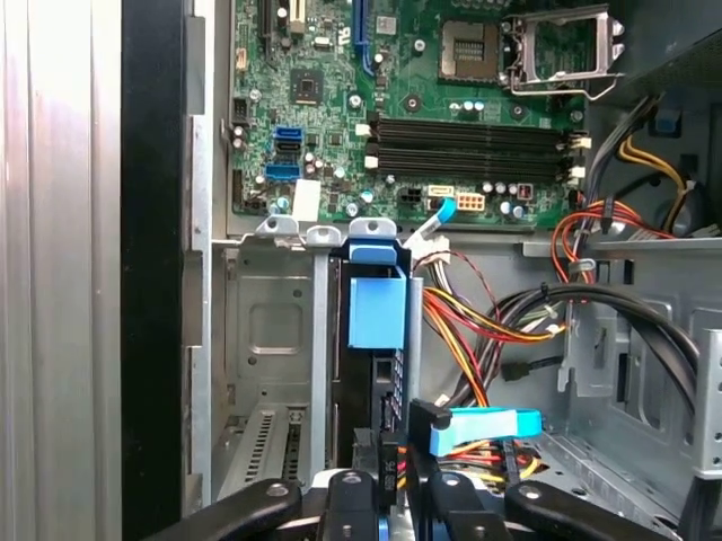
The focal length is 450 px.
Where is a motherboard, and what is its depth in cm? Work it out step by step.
Position in the image: (375, 107)
Endpoints: (231, 114), (583, 114)
Apparent size = 583 − 231 = 352 px
Real size ≈ 24.5 cm
Distance = focal length × real size / apparent size = 450 × 24.5 / 352 = 31.3 cm
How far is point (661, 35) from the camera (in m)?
0.26
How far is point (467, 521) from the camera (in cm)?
8.9
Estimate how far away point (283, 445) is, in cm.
25.4
